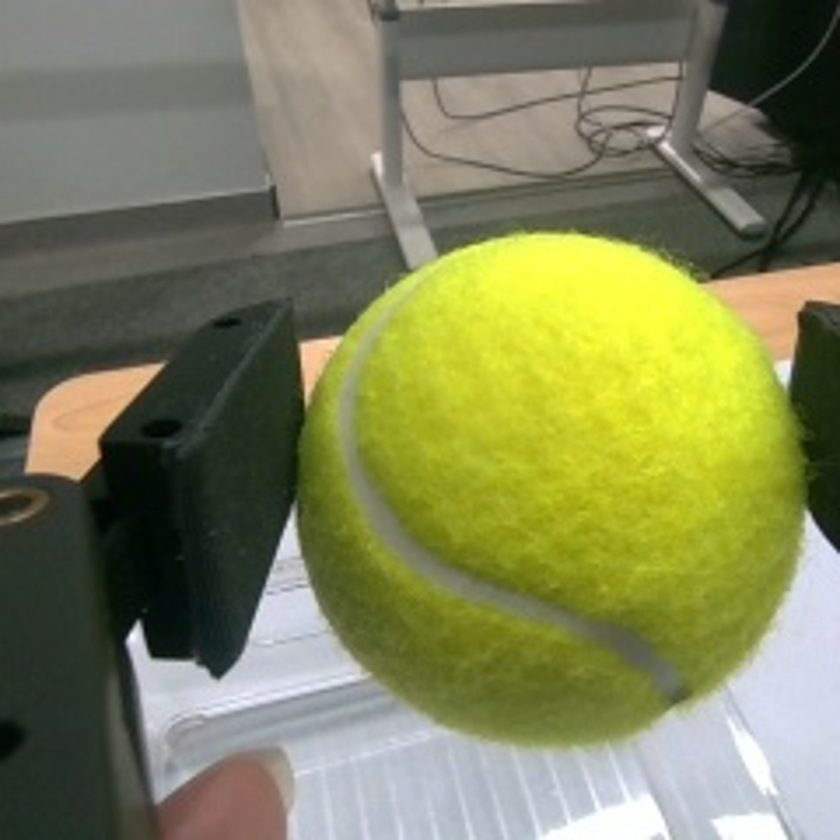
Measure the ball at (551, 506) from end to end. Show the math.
Actual size ≈ 5.6 cm
Endpoints: (551, 232), (551, 747)
Apparent size = 747 - 232 = 515 px
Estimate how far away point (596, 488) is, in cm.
6.8
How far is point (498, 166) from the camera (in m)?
1.98
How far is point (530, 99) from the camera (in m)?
2.29
